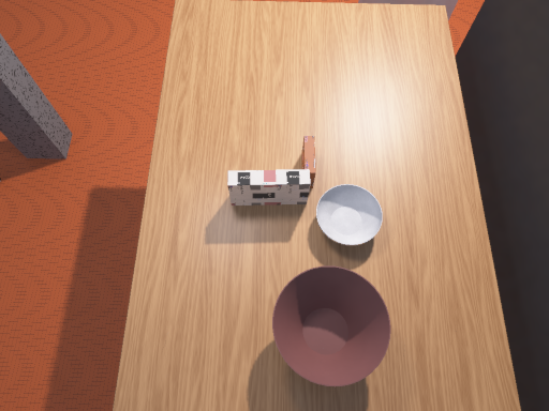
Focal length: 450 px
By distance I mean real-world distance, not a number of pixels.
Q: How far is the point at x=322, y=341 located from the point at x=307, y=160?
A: About 0.409 m
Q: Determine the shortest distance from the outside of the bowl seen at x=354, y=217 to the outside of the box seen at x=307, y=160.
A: About 0.041 m
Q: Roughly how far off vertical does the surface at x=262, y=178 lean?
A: About 90°
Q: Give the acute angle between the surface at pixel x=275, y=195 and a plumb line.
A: About 0°
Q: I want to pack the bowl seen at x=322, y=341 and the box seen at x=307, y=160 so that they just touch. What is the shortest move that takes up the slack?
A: About 0.232 m
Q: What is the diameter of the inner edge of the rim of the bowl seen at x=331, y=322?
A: About 0.225 m
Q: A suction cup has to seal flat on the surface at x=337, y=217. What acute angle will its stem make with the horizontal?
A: About 88°
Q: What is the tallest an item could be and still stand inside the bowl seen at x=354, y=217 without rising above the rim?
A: About 0.043 m
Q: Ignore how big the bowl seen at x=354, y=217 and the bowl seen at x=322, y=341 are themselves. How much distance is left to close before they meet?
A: About 0.093 m
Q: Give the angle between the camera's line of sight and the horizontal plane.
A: About 66°
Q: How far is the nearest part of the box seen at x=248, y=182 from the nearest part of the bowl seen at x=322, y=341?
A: About 0.188 m
